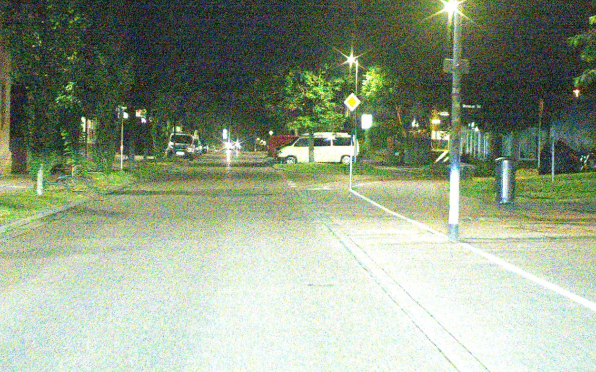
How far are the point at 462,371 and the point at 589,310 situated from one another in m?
3.63

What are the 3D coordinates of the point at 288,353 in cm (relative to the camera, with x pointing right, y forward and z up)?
(-7, 1199, -122)

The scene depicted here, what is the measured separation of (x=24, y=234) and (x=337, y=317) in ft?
44.2

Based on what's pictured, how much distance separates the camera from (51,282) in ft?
58.5

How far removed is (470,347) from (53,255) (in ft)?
36.8

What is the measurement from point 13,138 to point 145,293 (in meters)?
43.8

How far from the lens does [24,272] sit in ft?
63.2

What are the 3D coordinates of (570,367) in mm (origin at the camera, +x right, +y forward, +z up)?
(1810, 10908, -1199)

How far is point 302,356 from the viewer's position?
38.9 feet

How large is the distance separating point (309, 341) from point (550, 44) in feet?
202

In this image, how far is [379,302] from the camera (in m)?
15.8

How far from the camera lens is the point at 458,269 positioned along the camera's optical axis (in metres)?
19.2

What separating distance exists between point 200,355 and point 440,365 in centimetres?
176

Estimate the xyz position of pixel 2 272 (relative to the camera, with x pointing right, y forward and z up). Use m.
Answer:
(-3.50, 19.26, -1.02)

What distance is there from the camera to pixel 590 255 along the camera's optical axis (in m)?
21.0

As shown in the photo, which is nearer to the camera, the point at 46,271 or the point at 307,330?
the point at 307,330

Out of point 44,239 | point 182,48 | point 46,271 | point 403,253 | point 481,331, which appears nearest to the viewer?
point 481,331

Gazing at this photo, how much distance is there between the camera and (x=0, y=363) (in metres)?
11.2

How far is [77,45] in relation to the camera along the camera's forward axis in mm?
38861

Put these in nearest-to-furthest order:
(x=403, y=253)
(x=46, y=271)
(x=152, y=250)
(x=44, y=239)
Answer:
(x=46, y=271)
(x=403, y=253)
(x=152, y=250)
(x=44, y=239)

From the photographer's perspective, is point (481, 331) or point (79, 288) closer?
point (481, 331)

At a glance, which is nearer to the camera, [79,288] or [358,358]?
[358,358]

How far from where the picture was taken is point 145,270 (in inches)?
770
